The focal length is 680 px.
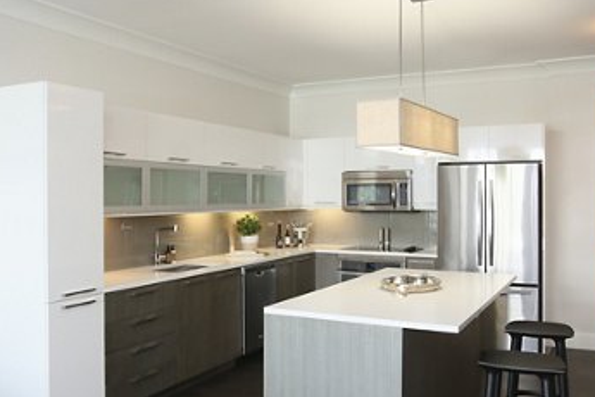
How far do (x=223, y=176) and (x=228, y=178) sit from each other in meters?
0.09

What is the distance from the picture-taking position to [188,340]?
485 centimetres

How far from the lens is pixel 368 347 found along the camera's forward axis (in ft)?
10.2

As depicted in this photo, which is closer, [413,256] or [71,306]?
[71,306]

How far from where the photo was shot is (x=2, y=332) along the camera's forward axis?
12.4 ft

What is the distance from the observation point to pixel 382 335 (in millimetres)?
3082

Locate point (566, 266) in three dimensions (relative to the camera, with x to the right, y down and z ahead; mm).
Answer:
(2509, 642, 6364)

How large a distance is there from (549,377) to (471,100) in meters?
4.14

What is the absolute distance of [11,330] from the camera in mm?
3745

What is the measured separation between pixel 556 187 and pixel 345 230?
215 centimetres

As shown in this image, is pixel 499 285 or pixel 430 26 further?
pixel 430 26

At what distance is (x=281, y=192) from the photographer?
22.7 feet

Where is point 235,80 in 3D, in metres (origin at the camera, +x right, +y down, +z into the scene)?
(-0.60, -1.13, 6.62)

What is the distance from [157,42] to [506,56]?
301 cm

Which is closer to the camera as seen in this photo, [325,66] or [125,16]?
[125,16]

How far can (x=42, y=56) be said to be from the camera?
14.6 feet

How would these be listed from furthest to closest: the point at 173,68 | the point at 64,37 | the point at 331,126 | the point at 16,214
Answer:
the point at 331,126 > the point at 173,68 > the point at 64,37 > the point at 16,214

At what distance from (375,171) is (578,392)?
281 centimetres

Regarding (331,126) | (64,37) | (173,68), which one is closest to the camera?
(64,37)

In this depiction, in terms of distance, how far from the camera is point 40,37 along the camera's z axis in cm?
443

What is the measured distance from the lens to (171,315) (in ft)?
15.3

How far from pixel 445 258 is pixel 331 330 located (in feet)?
10.6

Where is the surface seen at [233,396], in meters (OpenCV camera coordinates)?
(-0.46, 1.43, 4.81)
